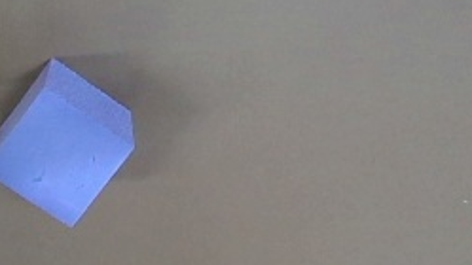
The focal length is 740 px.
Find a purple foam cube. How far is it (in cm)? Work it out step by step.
Pixel: (67, 139)
Edges: (25, 197), (100, 90)
Span in pixels = √((100 − 25)² + (197 − 90)²) = 131 px
Physical span ≈ 7.5 cm
Distance from the camera = focal length × physical span / span in pixels = 740 × 7.5 / 131 = 42.4 cm
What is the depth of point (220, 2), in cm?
45.0
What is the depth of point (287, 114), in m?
0.471
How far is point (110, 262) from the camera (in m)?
0.484
